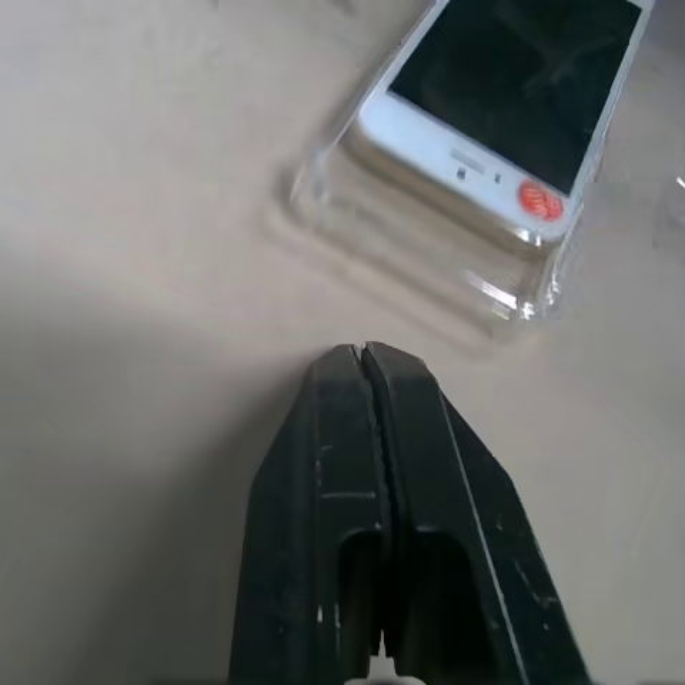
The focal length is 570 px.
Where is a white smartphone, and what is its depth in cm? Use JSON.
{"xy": [491, 103], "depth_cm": 13.2}
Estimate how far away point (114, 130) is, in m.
0.112
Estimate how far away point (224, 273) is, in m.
0.105
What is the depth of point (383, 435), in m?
0.069
